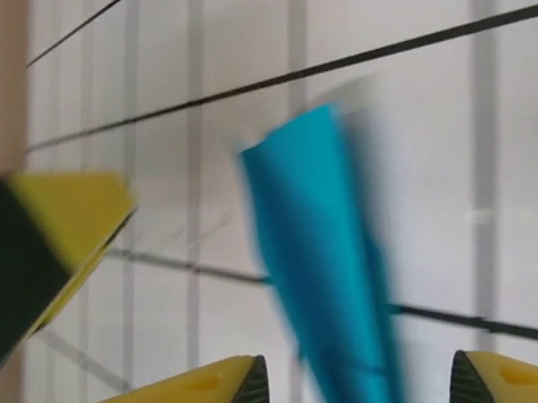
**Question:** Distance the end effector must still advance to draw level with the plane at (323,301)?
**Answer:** ~105 millimetres

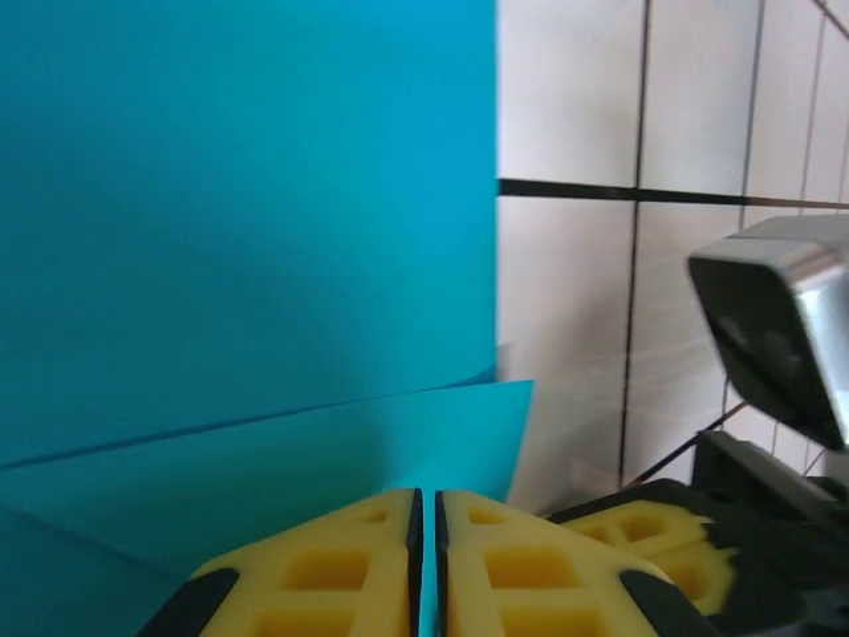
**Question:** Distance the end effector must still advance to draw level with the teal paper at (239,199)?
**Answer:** ~9 millimetres

